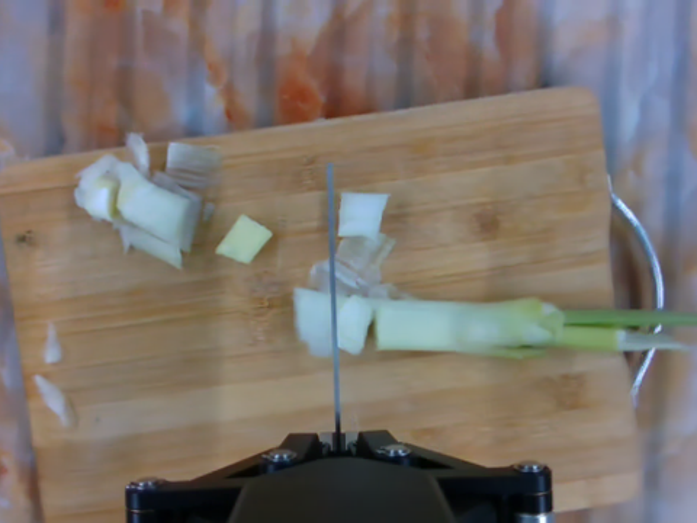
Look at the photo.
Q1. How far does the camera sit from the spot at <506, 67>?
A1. 384 mm, roughly.

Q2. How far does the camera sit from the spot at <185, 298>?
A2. 366 mm, roughly.

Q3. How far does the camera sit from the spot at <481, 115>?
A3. 368 mm, roughly.

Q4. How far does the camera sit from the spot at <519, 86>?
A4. 384 mm, roughly.

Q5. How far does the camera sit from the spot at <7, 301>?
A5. 381 mm, roughly.

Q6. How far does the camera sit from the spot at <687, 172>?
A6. 387 mm, roughly.

